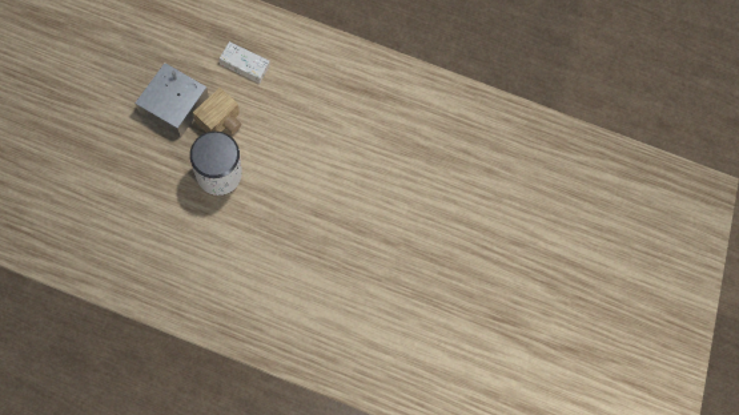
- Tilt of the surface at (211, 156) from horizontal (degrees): 0
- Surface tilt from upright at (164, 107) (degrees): 90
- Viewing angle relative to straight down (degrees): 16
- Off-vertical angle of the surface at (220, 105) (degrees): 90
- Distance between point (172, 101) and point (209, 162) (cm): 15.3
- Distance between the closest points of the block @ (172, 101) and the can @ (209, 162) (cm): 5.2
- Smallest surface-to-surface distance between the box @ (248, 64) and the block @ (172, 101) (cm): 6.1
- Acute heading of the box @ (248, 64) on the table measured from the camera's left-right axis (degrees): 25
